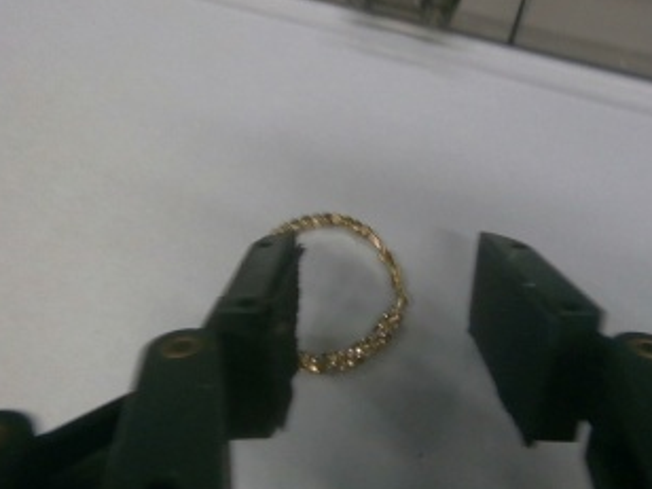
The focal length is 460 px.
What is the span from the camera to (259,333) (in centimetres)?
7.3

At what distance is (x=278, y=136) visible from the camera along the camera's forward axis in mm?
145

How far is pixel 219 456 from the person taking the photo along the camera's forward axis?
0.051 meters

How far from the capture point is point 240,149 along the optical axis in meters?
0.145

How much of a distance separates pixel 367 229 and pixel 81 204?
0.288 ft

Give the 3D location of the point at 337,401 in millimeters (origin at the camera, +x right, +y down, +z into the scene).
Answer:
(3, 38, 111)

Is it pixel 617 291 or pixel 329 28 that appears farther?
pixel 329 28

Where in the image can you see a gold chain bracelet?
(358, 299)

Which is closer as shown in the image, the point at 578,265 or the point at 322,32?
the point at 578,265

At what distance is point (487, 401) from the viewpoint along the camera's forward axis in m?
0.107

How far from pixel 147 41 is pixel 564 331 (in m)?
0.168

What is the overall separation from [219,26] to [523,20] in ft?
0.343

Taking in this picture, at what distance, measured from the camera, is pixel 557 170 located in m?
0.130

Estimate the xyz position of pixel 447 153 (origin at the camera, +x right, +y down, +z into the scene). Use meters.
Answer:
(0.036, -0.027, 0.136)

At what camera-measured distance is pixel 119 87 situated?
161mm

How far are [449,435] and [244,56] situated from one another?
0.135m

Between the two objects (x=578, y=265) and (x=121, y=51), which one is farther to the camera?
(x=121, y=51)

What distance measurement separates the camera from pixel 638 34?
0.128m
